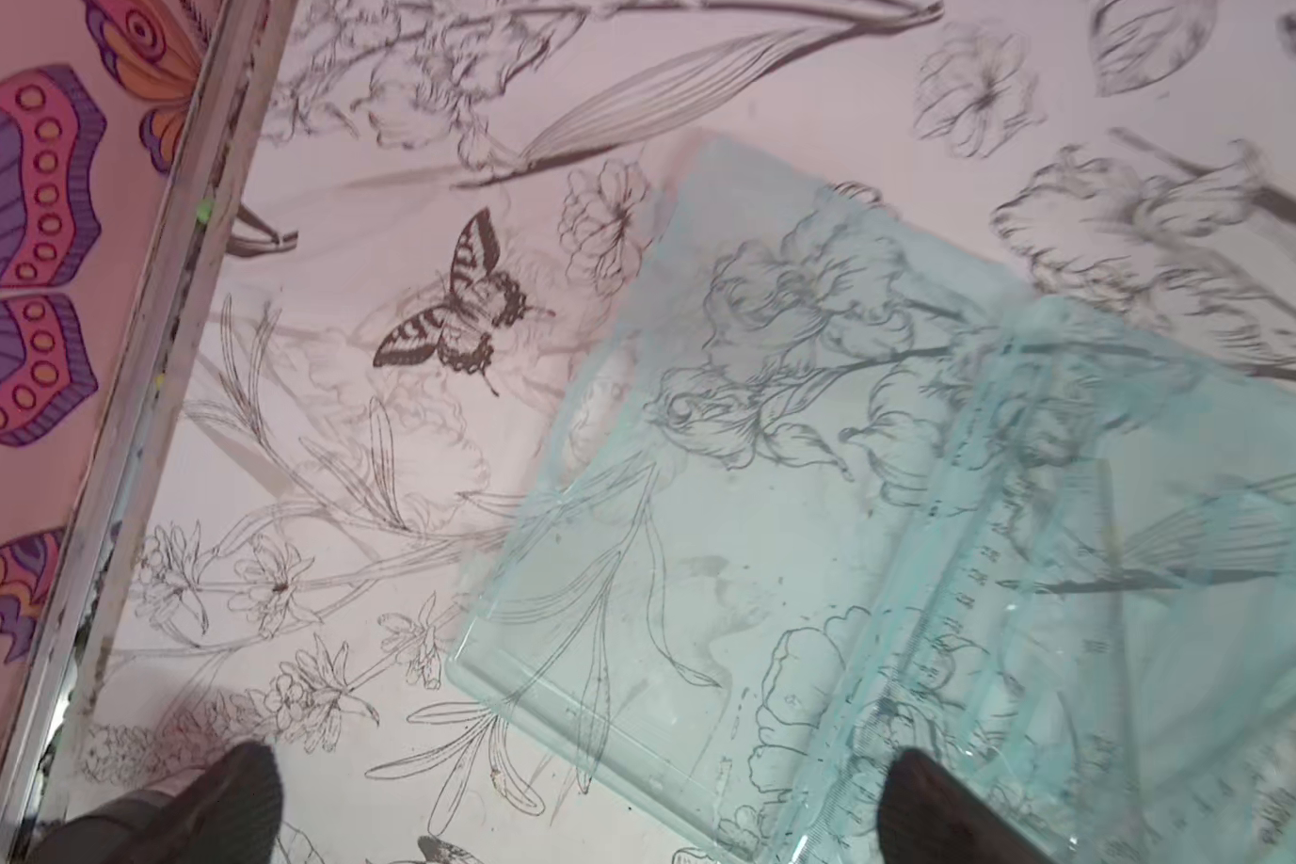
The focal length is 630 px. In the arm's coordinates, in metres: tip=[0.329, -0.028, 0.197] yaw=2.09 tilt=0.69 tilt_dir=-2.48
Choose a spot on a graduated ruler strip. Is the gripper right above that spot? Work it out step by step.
Graduated ruler strip: at (970, 594)
Where the gripper would land: (635, 641)
Gap right in the picture: about 0.137 m
Gap up in the picture: about 0.018 m
Picture right, in the arm's axes = (cos(yaw), sin(yaw)) = (cos(2.09), sin(2.09)) = (-0.496, 0.868)
Picture up, in the arm's axes = (-sin(yaw), cos(yaw)) = (-0.868, -0.496)
Move = gap right * picture right + gap up * picture up = 0.137 * (-0.496, 0.868) + 0.018 * (-0.868, -0.496) = (-0.084, 0.110) m
New position = tip + move = (0.329, -0.028) + (-0.084, 0.110) = (0.245, 0.082) m
Distance to move = sqrt((-0.084)^2 + 0.110^2) = 0.138 m
Lined up (within 0.02 m)? 0.138 >= 0.02, so no
